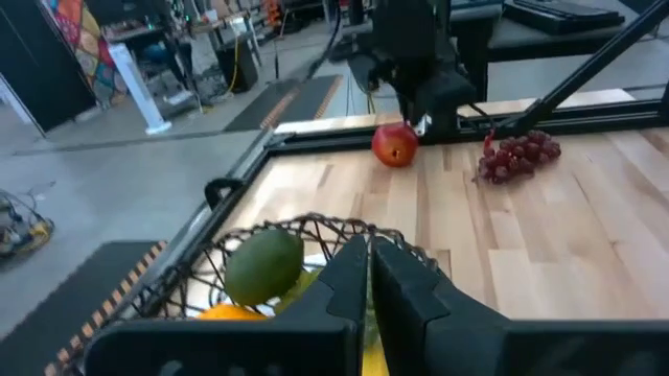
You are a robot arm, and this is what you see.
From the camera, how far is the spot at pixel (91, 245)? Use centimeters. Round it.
221 centimetres
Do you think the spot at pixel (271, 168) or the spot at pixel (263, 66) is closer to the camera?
the spot at pixel (271, 168)
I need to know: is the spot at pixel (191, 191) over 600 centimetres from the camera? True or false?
false
